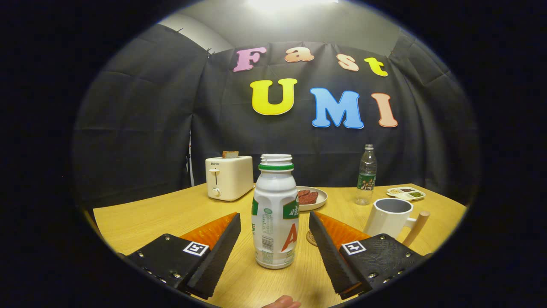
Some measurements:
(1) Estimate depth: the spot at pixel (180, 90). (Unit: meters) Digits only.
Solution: 0.652
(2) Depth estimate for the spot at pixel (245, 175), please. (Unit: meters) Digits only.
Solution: 0.497
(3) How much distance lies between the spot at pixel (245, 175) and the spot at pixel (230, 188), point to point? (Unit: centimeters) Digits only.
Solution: 10.0
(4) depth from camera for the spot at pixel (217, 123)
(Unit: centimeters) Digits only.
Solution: 80.9
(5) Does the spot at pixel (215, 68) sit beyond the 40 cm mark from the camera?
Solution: Yep.
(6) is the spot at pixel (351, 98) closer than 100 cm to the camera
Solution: Yep.
